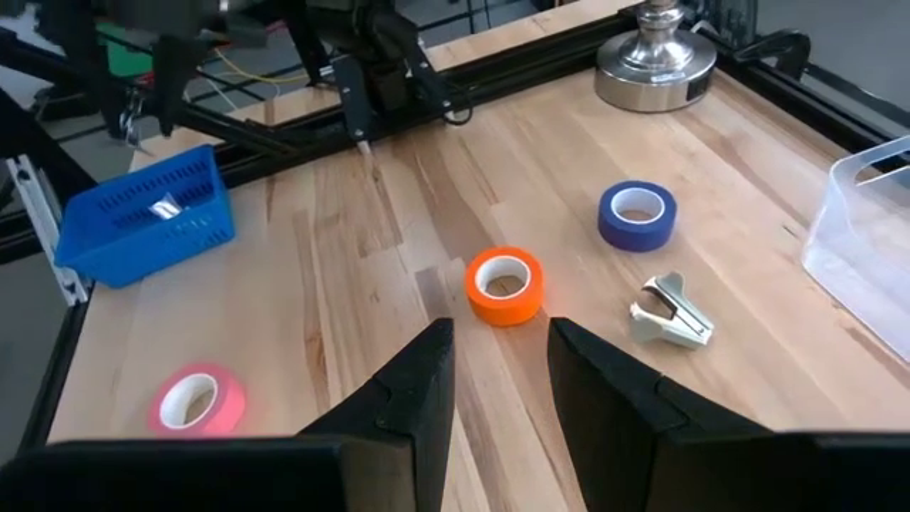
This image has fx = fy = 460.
Question: Work out how the tool tip must move in its own frame to touch the pink tape roll. Reply in plain English.
Answer: Shift 21.2 centimeters to the left, 15.3 centimeters down and 19.6 centimeters forward.

